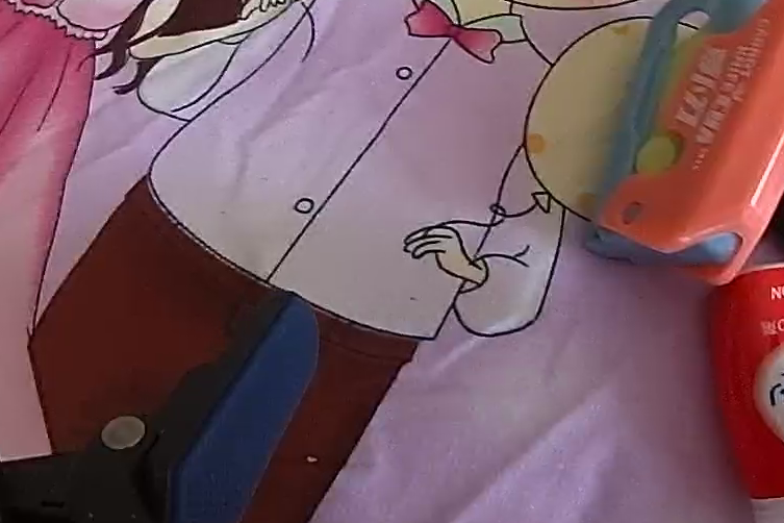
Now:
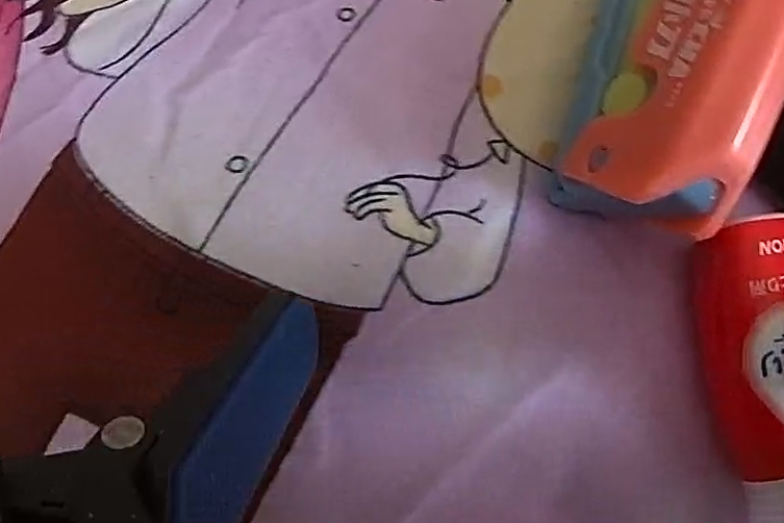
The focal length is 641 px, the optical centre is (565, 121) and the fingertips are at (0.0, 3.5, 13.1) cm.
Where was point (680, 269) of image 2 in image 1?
[700, 311]
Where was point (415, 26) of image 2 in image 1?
[467, 86]
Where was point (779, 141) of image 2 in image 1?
out of view
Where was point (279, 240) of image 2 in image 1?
[343, 274]
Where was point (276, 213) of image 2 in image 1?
[340, 250]
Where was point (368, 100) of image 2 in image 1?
[424, 152]
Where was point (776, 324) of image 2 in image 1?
out of view
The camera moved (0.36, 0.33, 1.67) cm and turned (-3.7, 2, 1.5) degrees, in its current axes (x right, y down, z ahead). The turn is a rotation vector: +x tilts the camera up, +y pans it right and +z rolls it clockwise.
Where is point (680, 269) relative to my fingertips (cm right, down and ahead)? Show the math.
Same point in image 1: (700, 311)
Lens distortion: small
Without the rotation = (700, 311) rotated by (3.7, -2, -1.5) degrees = (679, 262)
Disparity in y = 262 - 269 = -7 px, too small to triangulate
Depth: about 13.1 cm
Right of the camera = (x - centre x) * depth / focal length = (680 - 565) * 13.1 / 641 = 2.4 cm
Down from the camera = (y - centre y) * depth / focal length = (269 - 121) * 13.1 / 641 = 3.0 cm
Offset = (right, down, depth) - fingertips = (2.4, 3.0, 13.1) - (0.0, 3.5, 13.1) = (2.4, -0.5, 0.0) cm
Between the fingers? maybe
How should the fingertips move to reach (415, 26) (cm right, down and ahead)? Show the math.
Same point in image 1: (467, 86)
Lens distortion: too large to triangulate
Depth: about 14.4 cm
Right of the camera = (x - centre x) * depth / focal length = (415 - 565) * 14.4 / 641 = -3.4 cm
Down from the camera = (y - centre y) * depth / focal length = (26 - 121) * 14.4 / 641 = -2.1 cm
Offset = (right, down, depth) - fingertips = (-3.4, -2.1, 14.4) - (0.0, 3.5, 13.1) = (-3.4, -5.6, 1.3) cm
Between the fingers? no
